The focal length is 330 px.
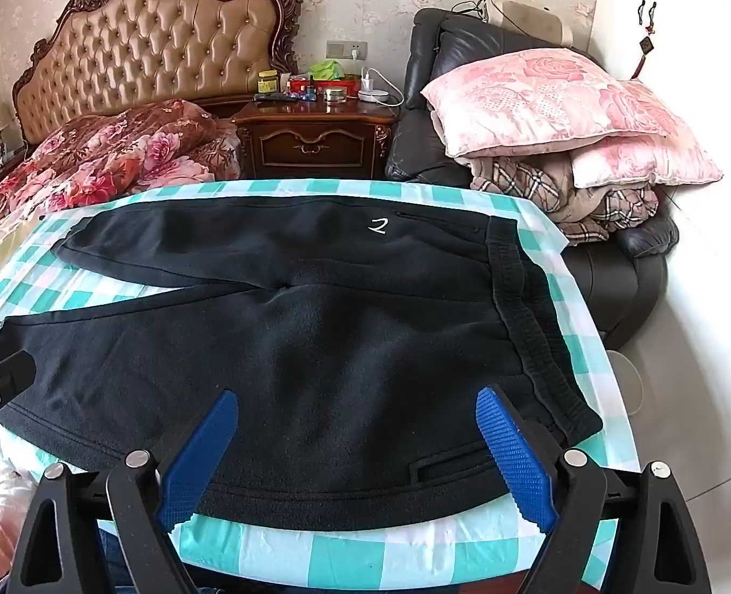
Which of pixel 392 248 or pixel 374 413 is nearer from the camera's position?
pixel 374 413

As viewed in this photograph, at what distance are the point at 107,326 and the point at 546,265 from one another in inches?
24.58

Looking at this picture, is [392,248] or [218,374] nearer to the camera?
[218,374]

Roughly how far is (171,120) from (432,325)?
1310 millimetres

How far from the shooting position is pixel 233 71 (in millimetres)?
1141

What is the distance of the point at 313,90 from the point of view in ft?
3.581

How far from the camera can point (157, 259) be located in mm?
392

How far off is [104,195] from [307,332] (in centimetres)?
89.5

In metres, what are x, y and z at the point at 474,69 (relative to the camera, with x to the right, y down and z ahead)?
(0.300, -0.620, 0.713)

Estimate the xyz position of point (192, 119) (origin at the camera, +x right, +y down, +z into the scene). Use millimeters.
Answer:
(-676, -704, 1036)

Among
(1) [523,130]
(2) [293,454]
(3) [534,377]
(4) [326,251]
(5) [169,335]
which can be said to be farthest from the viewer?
(1) [523,130]

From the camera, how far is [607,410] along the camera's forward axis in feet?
0.923

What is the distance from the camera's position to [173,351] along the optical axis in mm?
317

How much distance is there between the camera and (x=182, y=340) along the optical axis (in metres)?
0.327

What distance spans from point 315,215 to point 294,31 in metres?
1.211

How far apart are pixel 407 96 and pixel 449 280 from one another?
1.018 m

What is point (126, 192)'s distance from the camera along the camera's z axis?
0.823m

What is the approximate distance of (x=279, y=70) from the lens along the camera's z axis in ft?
3.796

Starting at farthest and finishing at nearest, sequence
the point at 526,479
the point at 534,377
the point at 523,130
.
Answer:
the point at 523,130 → the point at 534,377 → the point at 526,479

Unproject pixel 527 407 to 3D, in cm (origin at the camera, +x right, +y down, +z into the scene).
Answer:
(15.3, 10.4, 27.5)

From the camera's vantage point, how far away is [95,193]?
0.704 metres

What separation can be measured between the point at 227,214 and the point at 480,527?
535 mm

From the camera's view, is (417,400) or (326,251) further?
(326,251)
